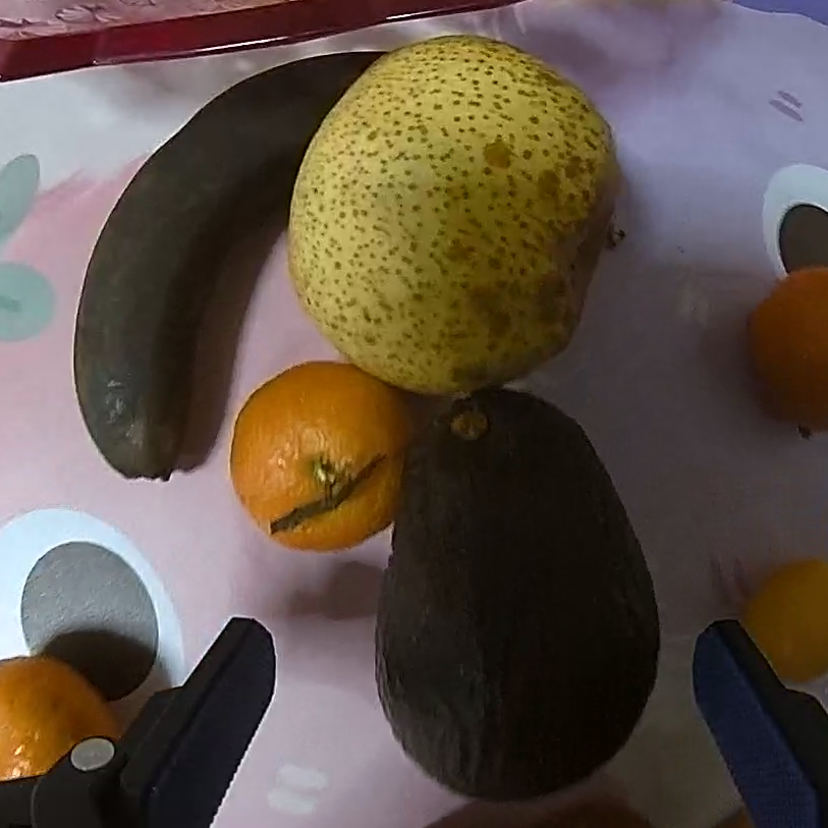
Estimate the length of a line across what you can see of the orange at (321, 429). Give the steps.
Physical size ≈ 3.8 cm
Edge pixels: (297, 549), (336, 361)
Size in pixels = √((336 − 297)² + (549 − 361)²) = 192 px
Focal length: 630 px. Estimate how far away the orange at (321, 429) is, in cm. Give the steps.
Distance = focal length × physical size ÷ size in pixels = 630 × 3.8 ÷ 192 = 12.5 cm
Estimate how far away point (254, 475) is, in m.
0.117
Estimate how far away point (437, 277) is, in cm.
9.6
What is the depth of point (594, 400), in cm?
16.0
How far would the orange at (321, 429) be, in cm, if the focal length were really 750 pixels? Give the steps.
Distance = focal length × physical size ÷ size in pixels = 750 × 3.8 ÷ 192 = 14.8 cm
